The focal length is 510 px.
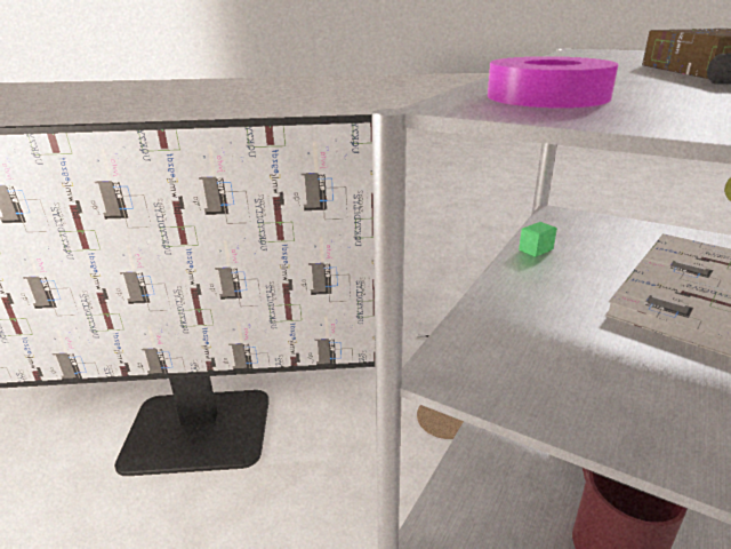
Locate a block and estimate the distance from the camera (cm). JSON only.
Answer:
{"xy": [537, 238], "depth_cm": 51.8}

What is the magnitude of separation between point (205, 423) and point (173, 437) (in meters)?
0.052

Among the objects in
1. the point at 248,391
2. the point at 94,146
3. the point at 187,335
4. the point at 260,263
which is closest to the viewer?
the point at 94,146

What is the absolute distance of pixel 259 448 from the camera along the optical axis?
2.583 ft

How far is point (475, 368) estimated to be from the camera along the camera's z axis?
1.221ft

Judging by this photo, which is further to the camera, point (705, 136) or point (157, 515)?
point (157, 515)

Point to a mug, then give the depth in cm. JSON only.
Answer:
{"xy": [618, 526], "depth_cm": 39.0}

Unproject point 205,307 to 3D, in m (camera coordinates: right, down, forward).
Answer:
(-0.227, 0.046, 0.721)

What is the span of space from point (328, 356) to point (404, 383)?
1.404 ft

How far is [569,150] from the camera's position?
2.308 m

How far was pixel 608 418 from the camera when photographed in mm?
326

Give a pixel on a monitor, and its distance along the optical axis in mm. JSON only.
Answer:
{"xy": [186, 268], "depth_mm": 690}

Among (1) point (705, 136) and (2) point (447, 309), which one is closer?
(1) point (705, 136)

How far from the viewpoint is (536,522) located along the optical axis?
467 millimetres

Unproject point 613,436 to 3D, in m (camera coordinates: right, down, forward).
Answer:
(0.153, 0.099, 0.313)

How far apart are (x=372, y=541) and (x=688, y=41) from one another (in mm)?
632

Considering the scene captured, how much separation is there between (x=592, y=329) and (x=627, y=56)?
0.275 m

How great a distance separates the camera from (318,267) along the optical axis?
703 millimetres

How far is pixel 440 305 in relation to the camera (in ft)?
3.813

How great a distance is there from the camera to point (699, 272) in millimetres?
464
